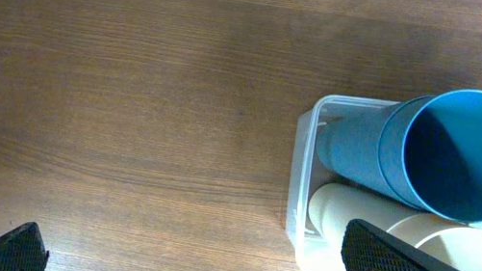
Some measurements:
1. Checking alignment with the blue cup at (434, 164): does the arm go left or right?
Right
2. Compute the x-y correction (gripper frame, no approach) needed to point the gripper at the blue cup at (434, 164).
Right: 203 millimetres; down: 73 millimetres
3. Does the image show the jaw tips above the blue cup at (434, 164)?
No
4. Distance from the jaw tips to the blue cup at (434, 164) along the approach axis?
153 millimetres
